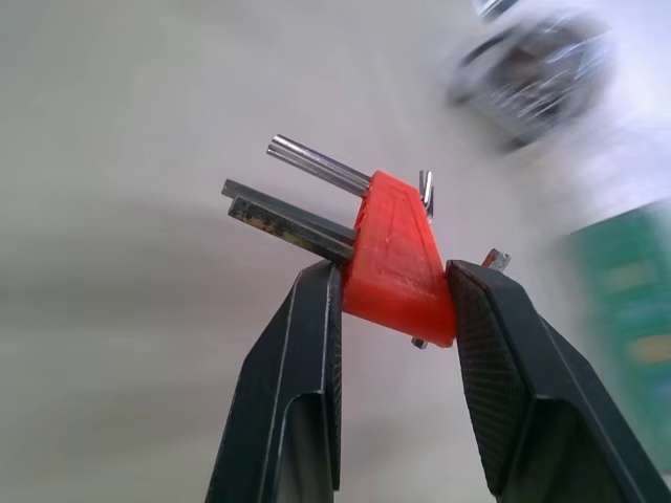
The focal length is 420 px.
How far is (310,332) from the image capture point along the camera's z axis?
6.8 cm

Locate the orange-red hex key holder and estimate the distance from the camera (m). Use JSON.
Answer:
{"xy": [396, 257], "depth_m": 0.100}

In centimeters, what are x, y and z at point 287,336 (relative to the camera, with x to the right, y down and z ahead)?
(-0.7, 1.4, 6.8)

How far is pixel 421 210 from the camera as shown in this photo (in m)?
0.123

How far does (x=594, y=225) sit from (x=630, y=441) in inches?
12.44

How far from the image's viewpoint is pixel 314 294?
0.256 feet

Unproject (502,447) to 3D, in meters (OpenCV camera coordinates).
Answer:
(0.027, 0.031, 0.064)

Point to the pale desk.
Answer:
(126, 346)

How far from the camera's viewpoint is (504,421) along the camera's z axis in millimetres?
63

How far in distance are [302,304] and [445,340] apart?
0.036 m

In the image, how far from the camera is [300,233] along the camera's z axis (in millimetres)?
95

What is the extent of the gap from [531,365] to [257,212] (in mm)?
62

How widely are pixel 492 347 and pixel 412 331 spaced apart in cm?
2.5

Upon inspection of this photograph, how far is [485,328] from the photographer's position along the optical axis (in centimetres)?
7.1

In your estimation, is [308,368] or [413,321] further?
[413,321]

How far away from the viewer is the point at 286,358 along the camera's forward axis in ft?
0.211

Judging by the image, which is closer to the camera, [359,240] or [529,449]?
[529,449]

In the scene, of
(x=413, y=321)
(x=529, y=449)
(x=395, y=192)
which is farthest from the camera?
(x=395, y=192)

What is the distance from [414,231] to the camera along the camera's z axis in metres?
0.112
